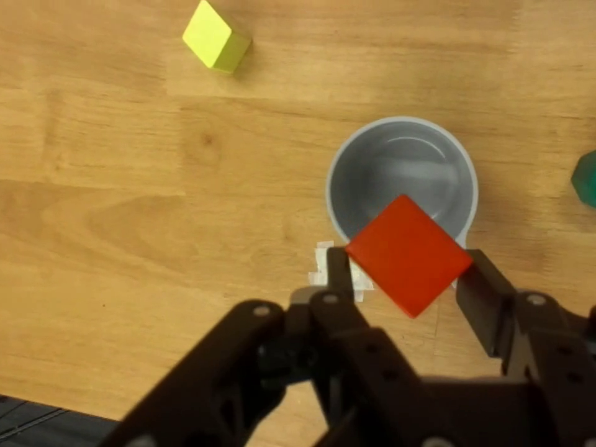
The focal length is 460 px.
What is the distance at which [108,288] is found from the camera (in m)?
0.406

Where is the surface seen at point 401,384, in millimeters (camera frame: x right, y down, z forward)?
(19, 30, 84)

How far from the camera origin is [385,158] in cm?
30.5

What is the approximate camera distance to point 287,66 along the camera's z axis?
32.0 cm

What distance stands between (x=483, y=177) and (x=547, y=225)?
0.052m

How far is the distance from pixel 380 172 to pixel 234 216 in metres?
0.119

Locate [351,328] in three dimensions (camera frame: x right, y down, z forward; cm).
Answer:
(1.3, 2.6, 11.0)

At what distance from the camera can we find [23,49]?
1.240ft

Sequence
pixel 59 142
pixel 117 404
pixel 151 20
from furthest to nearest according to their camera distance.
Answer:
1. pixel 117 404
2. pixel 59 142
3. pixel 151 20

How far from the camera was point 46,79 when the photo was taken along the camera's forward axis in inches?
14.88

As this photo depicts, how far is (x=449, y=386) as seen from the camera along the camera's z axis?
9.3 centimetres

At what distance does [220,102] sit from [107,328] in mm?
228

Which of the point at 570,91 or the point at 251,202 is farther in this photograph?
the point at 251,202

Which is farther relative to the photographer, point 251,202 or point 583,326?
point 251,202

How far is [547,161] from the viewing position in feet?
0.931

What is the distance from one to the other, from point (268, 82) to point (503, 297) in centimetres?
24.5

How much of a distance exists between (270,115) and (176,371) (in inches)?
10.15

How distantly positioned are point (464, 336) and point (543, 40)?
20.3 cm

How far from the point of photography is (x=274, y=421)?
386mm

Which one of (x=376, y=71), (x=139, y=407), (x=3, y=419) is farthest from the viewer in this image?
(x=3, y=419)

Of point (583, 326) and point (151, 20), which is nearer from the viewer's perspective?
point (583, 326)

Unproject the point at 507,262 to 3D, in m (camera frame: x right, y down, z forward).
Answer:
(0.143, 0.027, 0.304)

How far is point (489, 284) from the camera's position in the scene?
0.137 m
